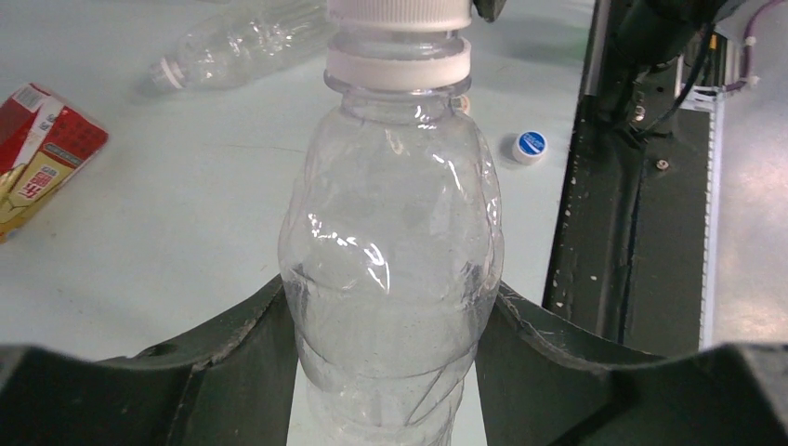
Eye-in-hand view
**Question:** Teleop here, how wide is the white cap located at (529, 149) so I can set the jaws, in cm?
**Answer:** 3.2 centimetres

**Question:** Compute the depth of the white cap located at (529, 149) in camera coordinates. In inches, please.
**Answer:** 14.5 inches

